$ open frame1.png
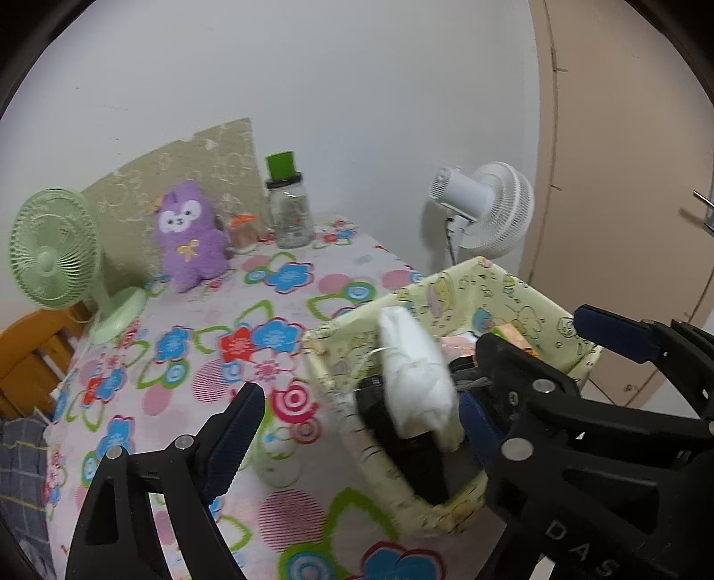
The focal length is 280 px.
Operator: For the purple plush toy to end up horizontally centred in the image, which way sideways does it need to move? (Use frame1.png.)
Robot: right
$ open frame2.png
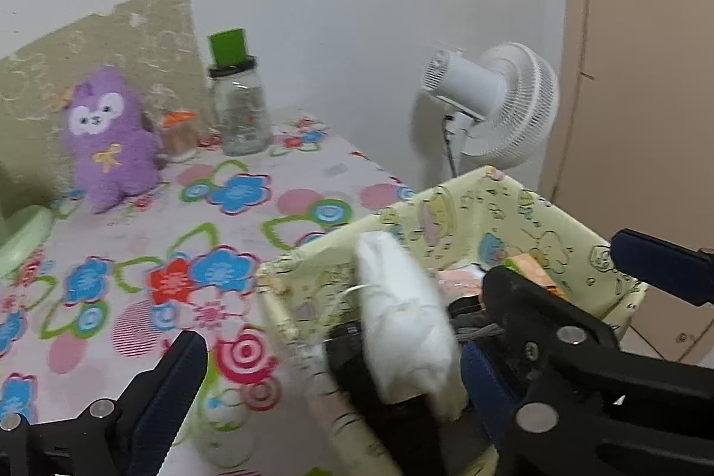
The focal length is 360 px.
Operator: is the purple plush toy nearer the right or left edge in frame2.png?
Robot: left
